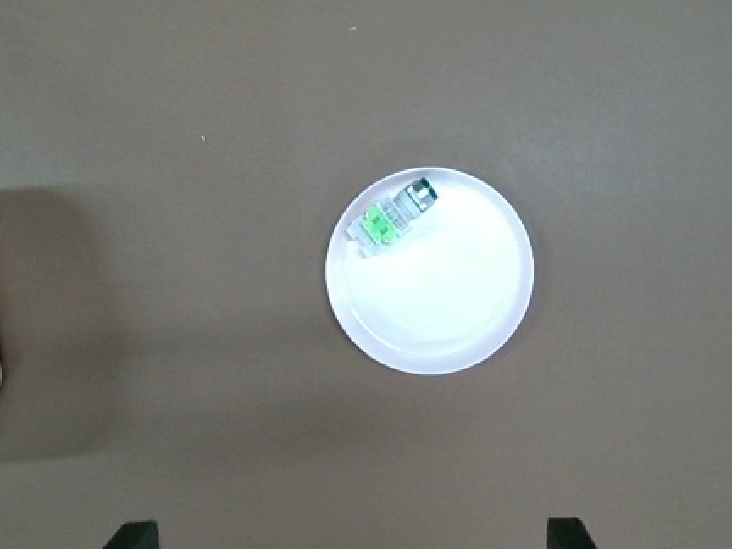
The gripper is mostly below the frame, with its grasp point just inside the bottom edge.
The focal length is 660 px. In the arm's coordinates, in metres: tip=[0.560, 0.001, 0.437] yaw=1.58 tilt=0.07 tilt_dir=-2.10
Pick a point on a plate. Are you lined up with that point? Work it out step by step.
Plate: pixel (429, 305)
Spot straight below the gripper: (409, 317)
Gap right in the picture ≈ 0.019 m
Gap up in the picture ≈ 0.011 m
Picture right, in the arm's axes = (cos(yaw), sin(yaw)) = (cos(1.58), sin(1.58)) = (-0.009, 1.000)
Picture up, in the arm's axes = (-sin(yaw), cos(yaw)) = (-1.000, -0.009)
Move = gap right × picture right + gap up × picture up = 0.019 × (-0.009, 1.000) + 0.011 × (-1.000, -0.009) = (-0.011, 0.019) m
Target = tip + move = (0.560, 0.001) + (-0.011, 0.019) = (0.549, 0.020) m
Length of the move = √((-0.011)² + 0.019²) = 0.022 m
Lined up (within 0.02 m)? 0.022 ≥ 0.02, so no
